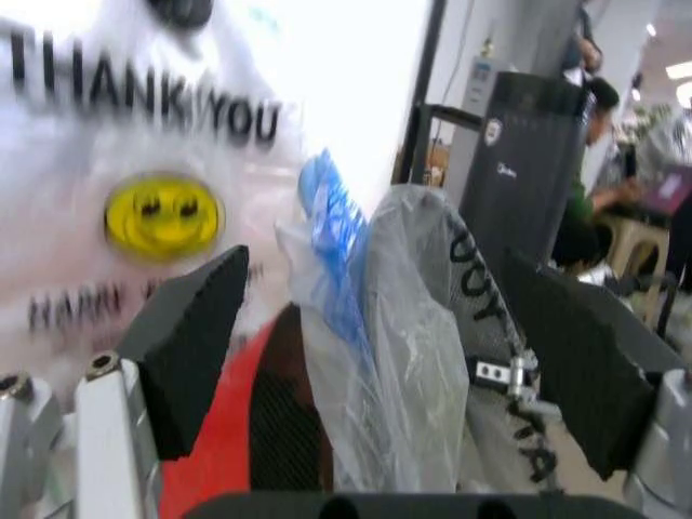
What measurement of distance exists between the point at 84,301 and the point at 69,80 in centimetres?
13.3

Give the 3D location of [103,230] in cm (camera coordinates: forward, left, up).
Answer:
(29.8, 20.7, 2.0)

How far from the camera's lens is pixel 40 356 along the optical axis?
0.276 meters

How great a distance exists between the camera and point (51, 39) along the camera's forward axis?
0.809 feet

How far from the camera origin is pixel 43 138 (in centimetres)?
25.2

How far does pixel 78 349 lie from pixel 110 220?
87mm

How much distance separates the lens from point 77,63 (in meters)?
0.261

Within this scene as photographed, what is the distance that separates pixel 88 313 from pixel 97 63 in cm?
15.4

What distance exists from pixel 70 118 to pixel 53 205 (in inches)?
2.04

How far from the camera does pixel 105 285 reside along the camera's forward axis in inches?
12.05

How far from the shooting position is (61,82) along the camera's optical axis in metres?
0.255

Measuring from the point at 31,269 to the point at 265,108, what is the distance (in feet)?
0.787

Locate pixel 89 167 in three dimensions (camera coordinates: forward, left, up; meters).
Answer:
(0.280, 0.206, 0.057)

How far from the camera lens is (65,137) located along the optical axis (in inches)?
10.37

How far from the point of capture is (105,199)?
294 millimetres

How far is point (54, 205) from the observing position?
0.873ft

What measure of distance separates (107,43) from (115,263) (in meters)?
0.136

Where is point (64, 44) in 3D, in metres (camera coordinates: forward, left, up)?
(0.253, 0.204, 0.118)
